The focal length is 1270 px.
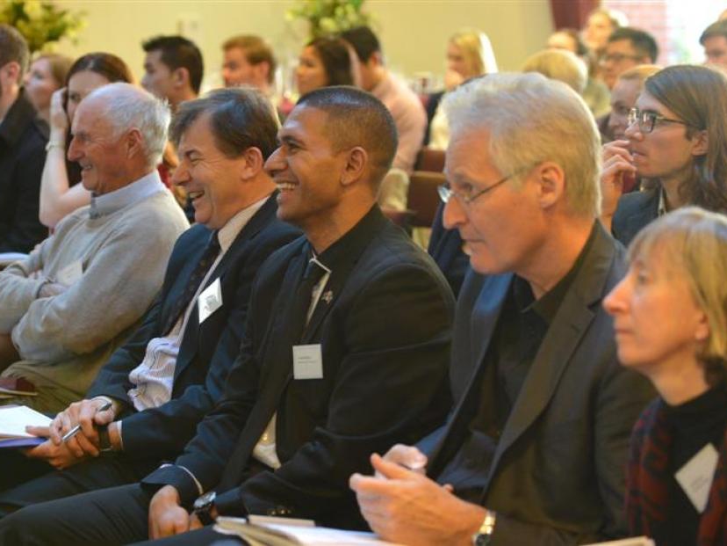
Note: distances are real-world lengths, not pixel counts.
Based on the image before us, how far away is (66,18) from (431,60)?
3.55 m

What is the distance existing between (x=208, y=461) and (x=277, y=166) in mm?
723

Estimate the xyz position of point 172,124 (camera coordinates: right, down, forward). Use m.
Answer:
(-0.55, -0.43, 3.67)

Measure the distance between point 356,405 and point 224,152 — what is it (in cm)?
108

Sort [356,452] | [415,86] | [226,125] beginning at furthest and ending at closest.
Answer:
[415,86], [226,125], [356,452]

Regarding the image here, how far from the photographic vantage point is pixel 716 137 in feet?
11.0

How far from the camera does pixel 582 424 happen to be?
2159 mm

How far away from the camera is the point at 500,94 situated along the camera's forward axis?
238cm

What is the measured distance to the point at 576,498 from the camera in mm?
2184

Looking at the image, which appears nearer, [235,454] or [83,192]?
[235,454]

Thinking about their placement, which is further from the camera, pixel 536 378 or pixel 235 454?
pixel 235 454

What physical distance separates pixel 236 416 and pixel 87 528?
44cm

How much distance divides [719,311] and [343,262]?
3.93 feet

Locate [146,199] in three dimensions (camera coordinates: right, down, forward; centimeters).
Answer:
(-69, -23, 402)

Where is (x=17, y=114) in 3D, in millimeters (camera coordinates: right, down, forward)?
(-1592, -726, 5849)

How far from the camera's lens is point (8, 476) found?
11.2ft

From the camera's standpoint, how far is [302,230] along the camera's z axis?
3.26 metres

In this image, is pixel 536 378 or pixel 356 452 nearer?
pixel 536 378

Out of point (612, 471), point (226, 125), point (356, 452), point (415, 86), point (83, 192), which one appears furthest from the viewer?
point (415, 86)

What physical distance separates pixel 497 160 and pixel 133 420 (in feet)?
4.71

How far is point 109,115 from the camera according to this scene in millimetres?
4120

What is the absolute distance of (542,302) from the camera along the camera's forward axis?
2.33 metres

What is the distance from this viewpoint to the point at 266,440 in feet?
9.63
